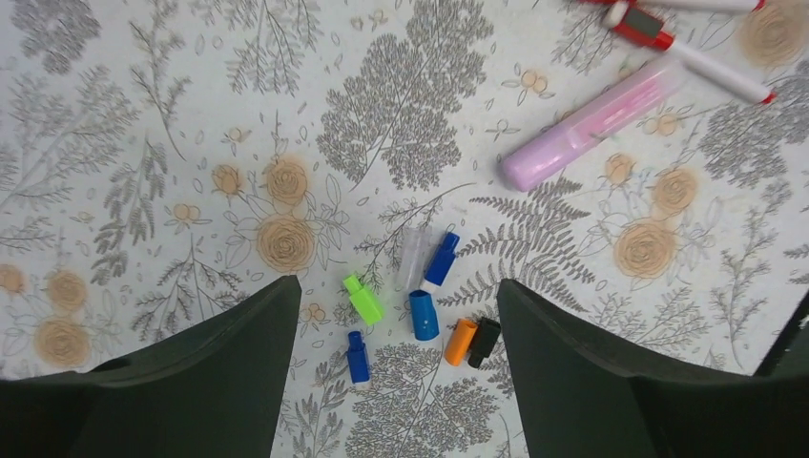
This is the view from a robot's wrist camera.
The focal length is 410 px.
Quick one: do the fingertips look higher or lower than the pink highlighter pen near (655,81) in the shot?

lower

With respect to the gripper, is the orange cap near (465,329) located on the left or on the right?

right

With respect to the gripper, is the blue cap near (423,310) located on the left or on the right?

right

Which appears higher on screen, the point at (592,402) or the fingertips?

the fingertips

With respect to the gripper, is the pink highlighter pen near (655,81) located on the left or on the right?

right

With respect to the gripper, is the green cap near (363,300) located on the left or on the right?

left

